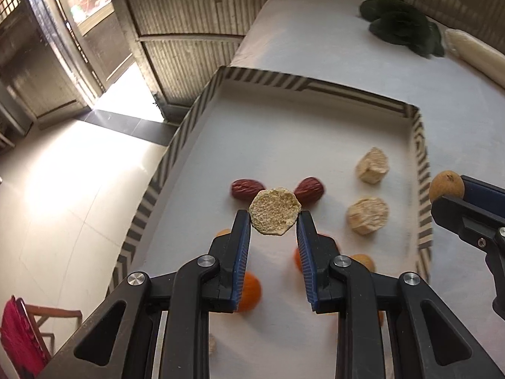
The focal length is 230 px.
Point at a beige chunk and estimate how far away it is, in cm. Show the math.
Pixel: (274, 210)
Opposite edges: (260, 232), (288, 190)
Apparent size = √((288 - 260)² + (232 - 190)²) = 50 px
Real size ≈ 2.7 cm
Distance = focal length × real size / apparent size = 230 × 2.7 / 50 = 12.4 cm
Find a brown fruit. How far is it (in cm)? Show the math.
Pixel: (309, 190)
Opposite edges: (301, 181), (317, 200)
Apparent size = √((317 - 301)² + (200 - 181)²) = 25 px
Real size ≈ 2.1 cm
Distance = focal length × real size / apparent size = 230 × 2.1 / 25 = 19.3 cm
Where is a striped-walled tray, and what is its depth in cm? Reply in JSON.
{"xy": [263, 77], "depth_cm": 23.8}
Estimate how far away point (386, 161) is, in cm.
19.6
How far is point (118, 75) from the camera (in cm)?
154.5
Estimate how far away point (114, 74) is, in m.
1.499
